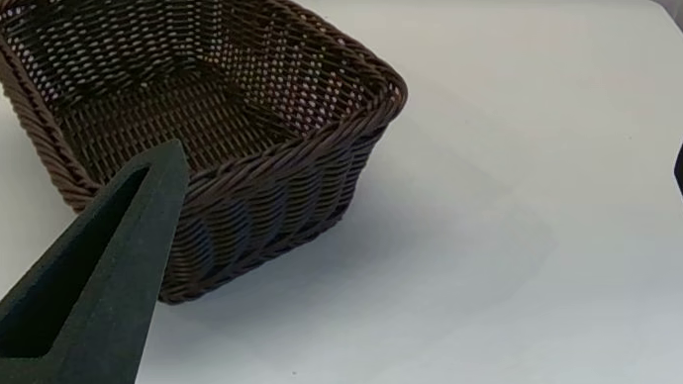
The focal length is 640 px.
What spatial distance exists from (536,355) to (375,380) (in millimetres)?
90

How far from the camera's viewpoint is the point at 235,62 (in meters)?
0.536

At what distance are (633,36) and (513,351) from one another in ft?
1.356

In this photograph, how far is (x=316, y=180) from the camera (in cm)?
35.5

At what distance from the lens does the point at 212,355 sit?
35.6cm

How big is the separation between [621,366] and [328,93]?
249mm

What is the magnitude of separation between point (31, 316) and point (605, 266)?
0.374m

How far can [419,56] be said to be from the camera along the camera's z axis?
23.69 inches

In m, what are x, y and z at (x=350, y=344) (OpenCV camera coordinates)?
(0.006, 0.085, 0.358)

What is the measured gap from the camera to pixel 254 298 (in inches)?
15.19

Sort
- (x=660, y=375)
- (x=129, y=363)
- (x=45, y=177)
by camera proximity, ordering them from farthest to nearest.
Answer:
1. (x=45, y=177)
2. (x=660, y=375)
3. (x=129, y=363)

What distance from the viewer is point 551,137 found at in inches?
19.62

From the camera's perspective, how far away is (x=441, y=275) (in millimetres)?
394

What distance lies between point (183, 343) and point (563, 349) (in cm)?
21.2

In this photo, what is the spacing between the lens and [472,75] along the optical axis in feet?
1.880

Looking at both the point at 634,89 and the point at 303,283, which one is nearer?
the point at 303,283

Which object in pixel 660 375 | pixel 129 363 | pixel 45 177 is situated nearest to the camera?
pixel 129 363

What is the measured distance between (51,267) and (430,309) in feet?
1.003

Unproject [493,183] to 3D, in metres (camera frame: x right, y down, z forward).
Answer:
(0.110, -0.006, 0.457)

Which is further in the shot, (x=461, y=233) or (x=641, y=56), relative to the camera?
(x=641, y=56)

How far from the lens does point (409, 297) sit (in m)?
0.382

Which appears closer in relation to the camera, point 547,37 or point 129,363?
point 129,363

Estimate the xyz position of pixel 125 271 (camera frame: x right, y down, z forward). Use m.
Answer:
(-0.031, 0.011, 0.093)
